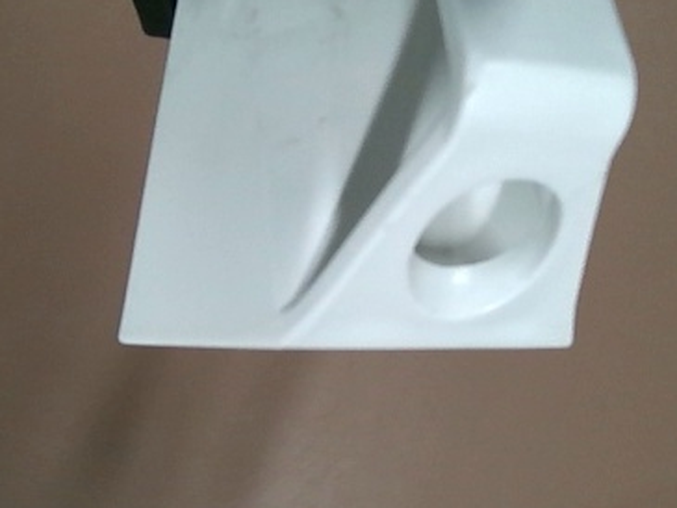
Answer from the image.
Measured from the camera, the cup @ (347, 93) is 119 mm away.
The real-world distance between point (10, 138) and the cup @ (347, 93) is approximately 493 mm.
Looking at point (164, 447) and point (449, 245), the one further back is point (164, 447).
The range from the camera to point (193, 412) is 548 mm.
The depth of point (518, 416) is 558 mm.
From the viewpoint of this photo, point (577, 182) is 100 mm away.
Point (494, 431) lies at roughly 558 mm from the camera.
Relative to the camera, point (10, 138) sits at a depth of 537 mm.
